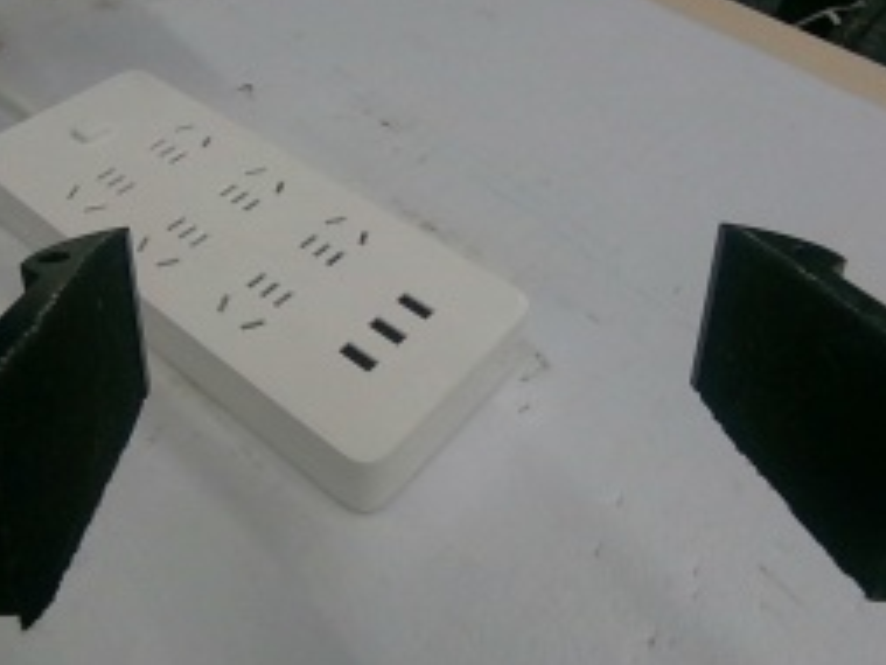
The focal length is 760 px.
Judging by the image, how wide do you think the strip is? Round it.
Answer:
9 centimetres, roughly.
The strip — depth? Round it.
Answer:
It's about 25 centimetres away.
